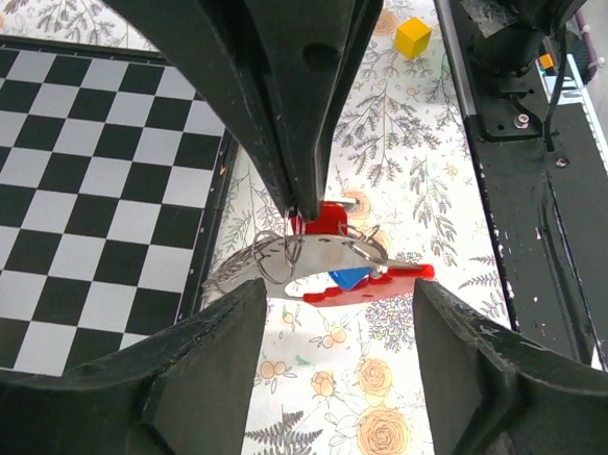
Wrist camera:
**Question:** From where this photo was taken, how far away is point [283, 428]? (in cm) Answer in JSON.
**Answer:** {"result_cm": 32.7}

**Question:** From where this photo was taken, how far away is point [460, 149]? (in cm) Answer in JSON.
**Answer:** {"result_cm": 41.2}

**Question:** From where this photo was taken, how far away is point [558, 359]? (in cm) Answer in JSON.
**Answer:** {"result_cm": 7.9}

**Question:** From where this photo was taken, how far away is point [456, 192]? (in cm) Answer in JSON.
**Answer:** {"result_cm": 39.5}

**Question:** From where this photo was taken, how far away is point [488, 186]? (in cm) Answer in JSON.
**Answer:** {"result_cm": 39.3}

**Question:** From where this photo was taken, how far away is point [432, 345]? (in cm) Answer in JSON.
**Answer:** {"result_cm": 11.2}

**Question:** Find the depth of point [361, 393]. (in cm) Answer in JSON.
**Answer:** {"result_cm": 33.3}

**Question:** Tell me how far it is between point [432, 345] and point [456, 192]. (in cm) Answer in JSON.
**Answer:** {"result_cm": 30.9}

